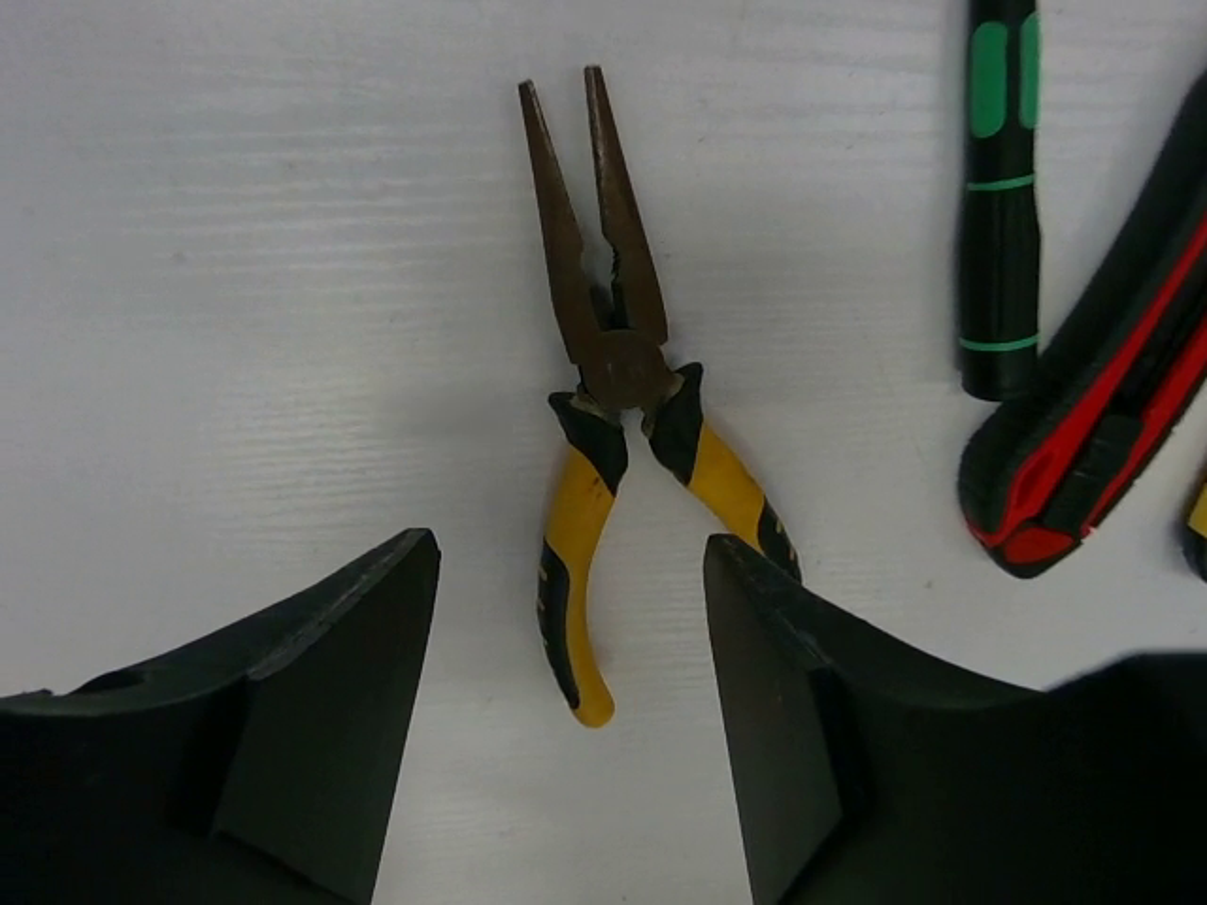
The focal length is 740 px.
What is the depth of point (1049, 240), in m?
0.163
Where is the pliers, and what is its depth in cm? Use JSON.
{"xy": [613, 330], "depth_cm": 15.3}
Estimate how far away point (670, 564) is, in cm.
19.2
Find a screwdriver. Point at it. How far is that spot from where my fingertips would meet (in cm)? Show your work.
Where the fingertips would meet: at (568, 548), depth ≈ 14.9 cm
Screwdriver: at (1000, 217), depth ≈ 14.9 cm
Forward = object depth - fingertip depth = 14.9 - 14.9 = 0.0 cm
Right of the fingertips ≈ 8.8 cm
Down from the fingertips ≈ -6.7 cm
Distance = √(forward² + right² + down²) = √(0.0² + 8.8² + (-6.7)²) = 11.1 cm
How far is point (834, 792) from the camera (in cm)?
7.1
